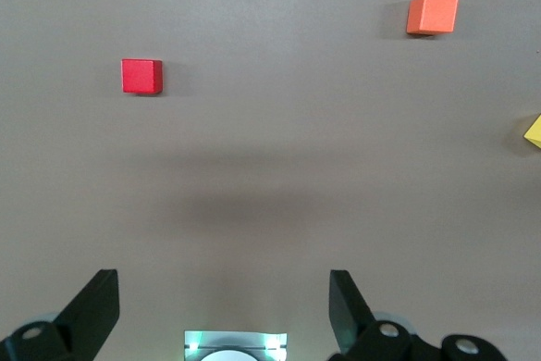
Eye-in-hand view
How far in front of the end effector tip, along its axis, is the red block located at (x=141, y=73) in inches? Round it.
About 15 in.
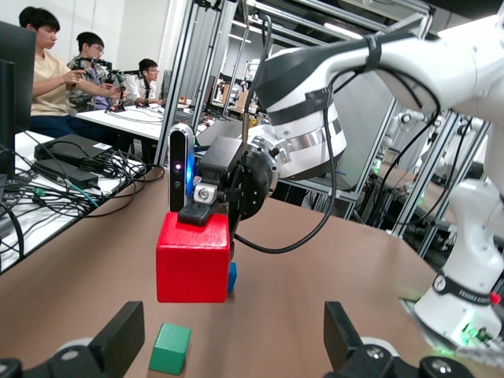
How far in front of the end effector tip, along its axis, is the red block in inches? Round it.
About 6 in.
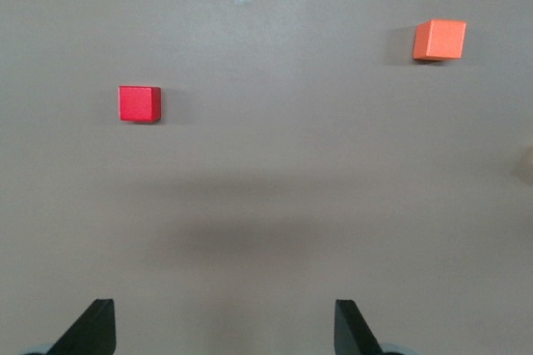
How far in front of the end effector tip, along its axis, is the red block located at (x=138, y=100) in inches? Round it.
About 15 in.
